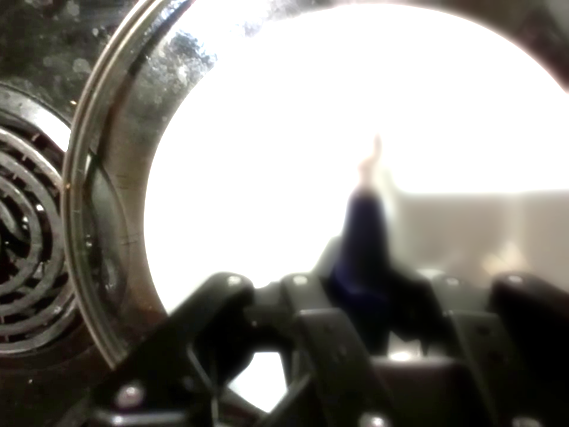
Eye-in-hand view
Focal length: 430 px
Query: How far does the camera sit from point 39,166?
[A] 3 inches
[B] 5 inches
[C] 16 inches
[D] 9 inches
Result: D
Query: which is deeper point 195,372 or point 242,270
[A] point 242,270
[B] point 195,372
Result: A
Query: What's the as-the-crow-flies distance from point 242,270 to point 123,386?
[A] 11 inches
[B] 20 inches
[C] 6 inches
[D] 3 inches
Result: C
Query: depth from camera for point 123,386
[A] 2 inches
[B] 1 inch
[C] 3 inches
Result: C
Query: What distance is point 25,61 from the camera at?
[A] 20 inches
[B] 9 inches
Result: B
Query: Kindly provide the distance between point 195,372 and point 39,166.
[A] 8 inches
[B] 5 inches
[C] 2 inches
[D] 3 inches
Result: A
